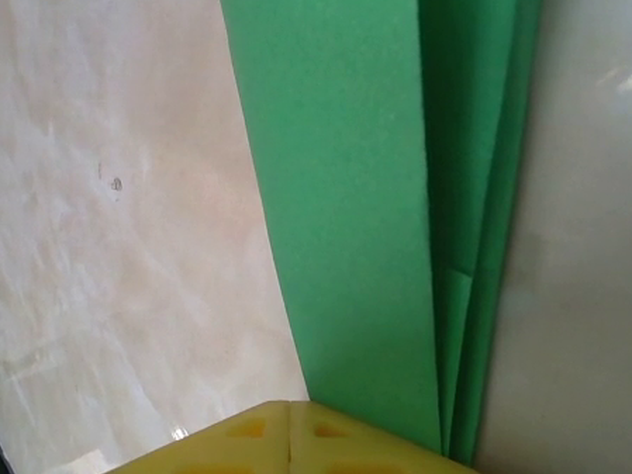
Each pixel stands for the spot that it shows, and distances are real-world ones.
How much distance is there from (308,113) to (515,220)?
0.03 meters

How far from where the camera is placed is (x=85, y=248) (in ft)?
0.51

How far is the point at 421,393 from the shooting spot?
0.07 metres

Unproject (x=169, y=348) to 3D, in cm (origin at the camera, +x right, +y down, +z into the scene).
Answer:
(-3.4, 2.6, 12.7)

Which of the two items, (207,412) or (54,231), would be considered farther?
(54,231)

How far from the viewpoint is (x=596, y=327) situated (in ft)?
0.20

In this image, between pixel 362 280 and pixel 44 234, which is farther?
pixel 44 234

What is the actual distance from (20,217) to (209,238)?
0.12 meters

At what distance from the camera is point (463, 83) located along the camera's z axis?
0.06 m

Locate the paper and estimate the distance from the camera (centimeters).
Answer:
(375,131), 6.8 centimeters

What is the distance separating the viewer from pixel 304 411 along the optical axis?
0.281 ft

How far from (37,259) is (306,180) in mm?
143

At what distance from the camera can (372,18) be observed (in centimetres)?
6.4

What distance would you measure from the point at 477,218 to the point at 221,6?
2.10 inches

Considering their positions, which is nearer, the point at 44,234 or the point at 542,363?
the point at 542,363

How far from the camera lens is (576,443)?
63 millimetres

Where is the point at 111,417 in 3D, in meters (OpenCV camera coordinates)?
(-0.059, 0.052, 0.158)

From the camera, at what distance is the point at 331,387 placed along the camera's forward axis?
0.09m
